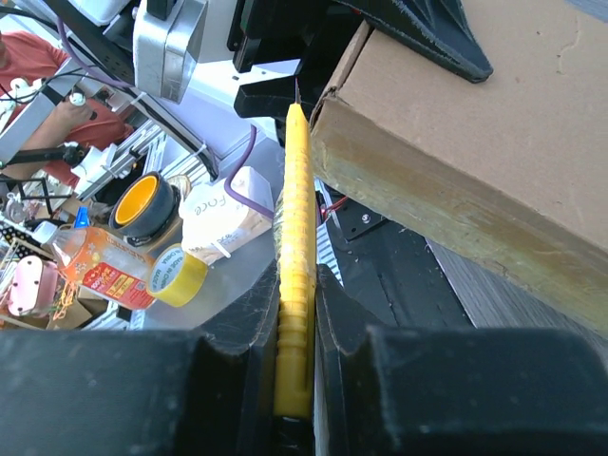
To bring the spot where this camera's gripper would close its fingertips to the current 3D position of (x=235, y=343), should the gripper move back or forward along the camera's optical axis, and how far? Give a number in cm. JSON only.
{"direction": "back", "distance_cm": 7.8}

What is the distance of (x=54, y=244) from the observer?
54.3cm

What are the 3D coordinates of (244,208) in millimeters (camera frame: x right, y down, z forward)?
(-85, -27, 519)

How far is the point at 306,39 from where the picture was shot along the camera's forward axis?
0.207 meters

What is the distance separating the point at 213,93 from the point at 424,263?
0.307 metres

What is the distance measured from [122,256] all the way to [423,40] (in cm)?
54.8

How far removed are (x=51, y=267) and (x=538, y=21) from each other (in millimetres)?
2996

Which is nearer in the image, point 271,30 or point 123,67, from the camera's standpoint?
point 271,30

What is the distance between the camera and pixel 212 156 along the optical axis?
0.769 metres

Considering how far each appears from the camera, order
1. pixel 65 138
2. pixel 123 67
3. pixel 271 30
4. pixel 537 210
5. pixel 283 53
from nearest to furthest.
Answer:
pixel 537 210
pixel 271 30
pixel 283 53
pixel 123 67
pixel 65 138

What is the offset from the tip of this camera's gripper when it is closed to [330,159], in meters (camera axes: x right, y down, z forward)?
(0.016, -0.055, 0.052)

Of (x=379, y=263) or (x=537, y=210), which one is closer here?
(x=537, y=210)

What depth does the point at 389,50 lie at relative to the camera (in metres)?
0.185

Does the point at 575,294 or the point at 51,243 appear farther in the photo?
the point at 51,243

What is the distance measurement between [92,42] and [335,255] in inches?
15.15

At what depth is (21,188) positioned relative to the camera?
2915 mm

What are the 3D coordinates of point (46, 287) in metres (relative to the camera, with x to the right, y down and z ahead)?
(-1.734, 0.400, 2.461)

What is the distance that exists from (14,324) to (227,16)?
2899mm

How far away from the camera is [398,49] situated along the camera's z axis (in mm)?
186

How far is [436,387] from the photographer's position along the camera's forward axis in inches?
1.23

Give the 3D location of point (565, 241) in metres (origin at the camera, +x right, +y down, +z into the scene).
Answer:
(0.123, 0.007, 0.174)

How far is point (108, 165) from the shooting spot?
1.203 metres

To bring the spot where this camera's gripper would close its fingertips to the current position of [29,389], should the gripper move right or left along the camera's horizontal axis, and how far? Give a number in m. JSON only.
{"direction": "left", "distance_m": 0.020}

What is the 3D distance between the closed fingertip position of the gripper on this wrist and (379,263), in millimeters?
274

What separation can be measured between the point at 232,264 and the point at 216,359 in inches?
20.96

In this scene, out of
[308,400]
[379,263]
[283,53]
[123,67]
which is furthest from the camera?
[123,67]

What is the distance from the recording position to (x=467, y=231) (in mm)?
199
